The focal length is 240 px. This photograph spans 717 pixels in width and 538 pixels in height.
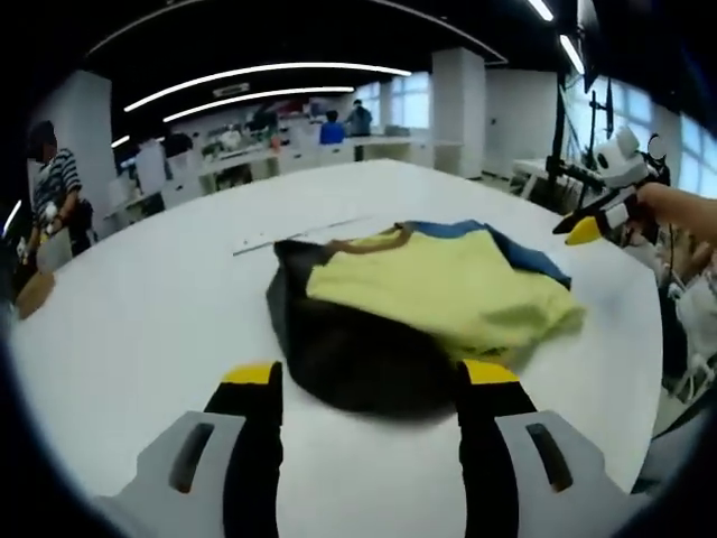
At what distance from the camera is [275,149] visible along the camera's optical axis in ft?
6.909

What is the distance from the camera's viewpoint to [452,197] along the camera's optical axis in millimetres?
556

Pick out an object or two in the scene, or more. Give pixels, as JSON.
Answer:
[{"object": "large white table", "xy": [145, 324]}]

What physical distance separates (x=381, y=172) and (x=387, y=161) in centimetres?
24.9

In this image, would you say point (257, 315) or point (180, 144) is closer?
point (257, 315)

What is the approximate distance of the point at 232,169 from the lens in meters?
3.639

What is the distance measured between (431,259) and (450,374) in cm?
17.9

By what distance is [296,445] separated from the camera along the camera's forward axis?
0.123 meters

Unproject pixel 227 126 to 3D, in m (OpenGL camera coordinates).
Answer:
(-3.105, 3.084, -3.939)

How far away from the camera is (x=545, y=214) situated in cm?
47.9

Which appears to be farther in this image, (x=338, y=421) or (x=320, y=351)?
(x=320, y=351)

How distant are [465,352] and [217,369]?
215 millimetres

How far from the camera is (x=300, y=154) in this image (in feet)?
6.692

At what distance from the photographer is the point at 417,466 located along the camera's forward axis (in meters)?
0.109

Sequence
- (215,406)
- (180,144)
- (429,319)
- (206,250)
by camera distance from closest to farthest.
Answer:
1. (215,406)
2. (429,319)
3. (206,250)
4. (180,144)

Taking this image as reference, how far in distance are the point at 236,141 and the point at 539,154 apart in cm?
587.3

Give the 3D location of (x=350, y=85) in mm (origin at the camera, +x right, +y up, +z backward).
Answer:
(-444, 4500, -4724)

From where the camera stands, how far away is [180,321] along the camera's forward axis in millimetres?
221
